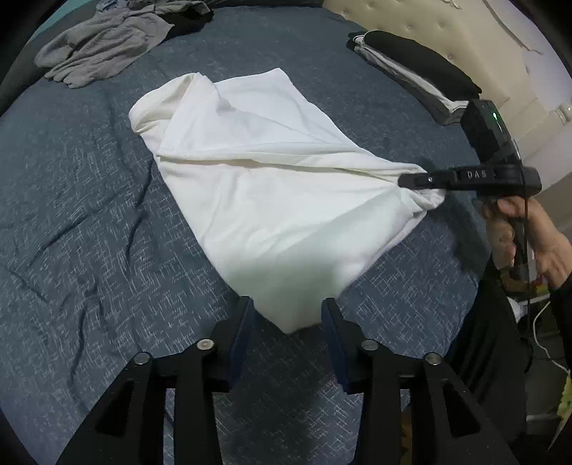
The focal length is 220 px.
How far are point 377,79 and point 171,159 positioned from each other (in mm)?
508

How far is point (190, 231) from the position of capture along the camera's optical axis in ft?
0.61

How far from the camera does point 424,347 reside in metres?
0.20

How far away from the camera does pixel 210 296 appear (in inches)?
6.74

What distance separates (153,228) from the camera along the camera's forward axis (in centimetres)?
17.5

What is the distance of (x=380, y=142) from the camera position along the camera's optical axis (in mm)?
299

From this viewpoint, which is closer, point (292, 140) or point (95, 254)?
point (95, 254)

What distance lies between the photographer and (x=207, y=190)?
20.0cm

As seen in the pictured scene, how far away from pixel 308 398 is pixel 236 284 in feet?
0.40

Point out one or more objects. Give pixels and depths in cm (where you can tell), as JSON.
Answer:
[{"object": "crumpled white cotton garment", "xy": [264, 201], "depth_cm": 21.4}, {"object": "cream tufted headboard", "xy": [476, 39]}]

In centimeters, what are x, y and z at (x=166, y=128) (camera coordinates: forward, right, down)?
(20.2, -13.7, -13.3)

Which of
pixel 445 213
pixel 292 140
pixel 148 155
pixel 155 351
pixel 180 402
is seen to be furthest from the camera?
pixel 445 213

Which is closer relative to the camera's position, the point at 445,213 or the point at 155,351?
the point at 155,351

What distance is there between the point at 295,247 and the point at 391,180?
15.5cm

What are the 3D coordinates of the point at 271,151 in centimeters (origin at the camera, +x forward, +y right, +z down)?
(21.2, -1.4, -9.4)

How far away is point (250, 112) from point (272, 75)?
121 millimetres

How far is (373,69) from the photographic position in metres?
0.42

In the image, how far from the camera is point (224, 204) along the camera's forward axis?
0.668ft
